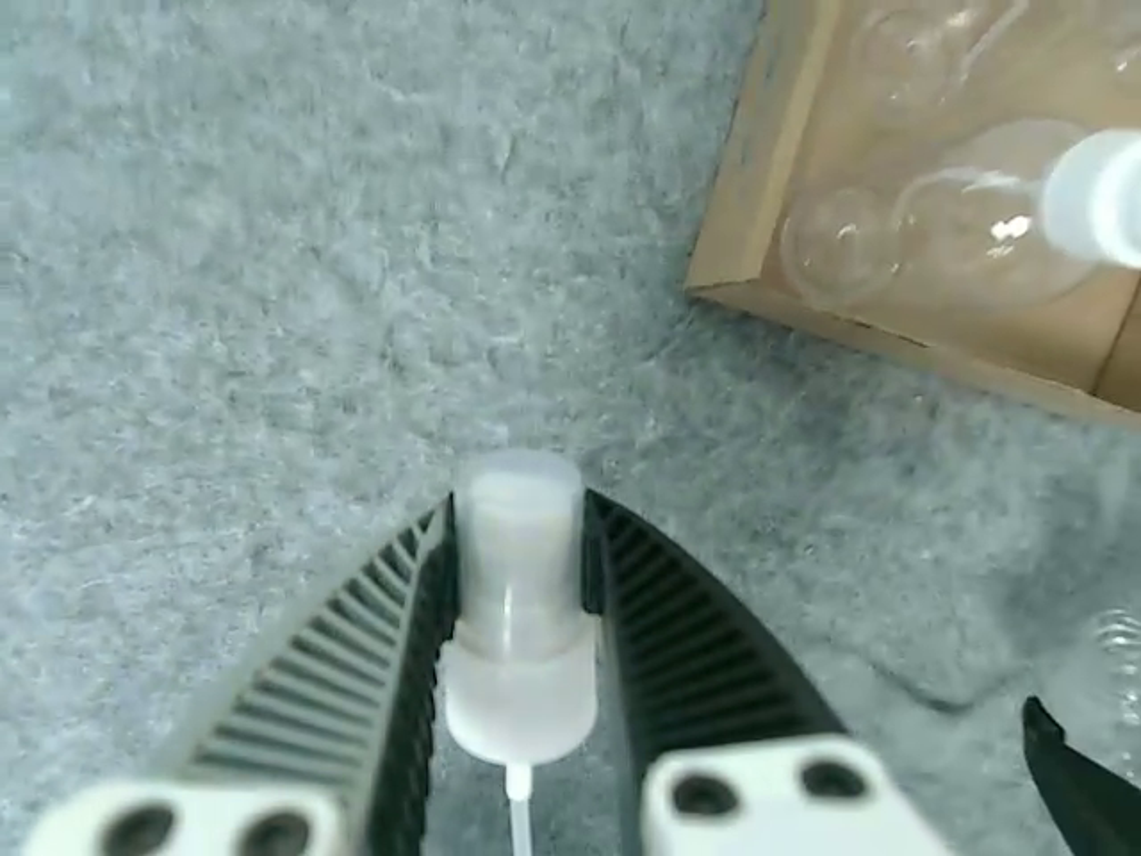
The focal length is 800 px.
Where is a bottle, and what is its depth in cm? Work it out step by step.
Location: (995, 222)
Edge pixels: (960, 141), (960, 307)
Apparent span = 307 - 141 = 166 px
True span: about 4.9 cm
Depth = focal length * true span / apparent span = 800 * 4.9 / 166 = 23.6 cm
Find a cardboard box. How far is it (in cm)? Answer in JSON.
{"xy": [1063, 355], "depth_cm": 25.0}
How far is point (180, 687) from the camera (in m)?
0.256
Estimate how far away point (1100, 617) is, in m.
0.263
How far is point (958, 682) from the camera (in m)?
0.262
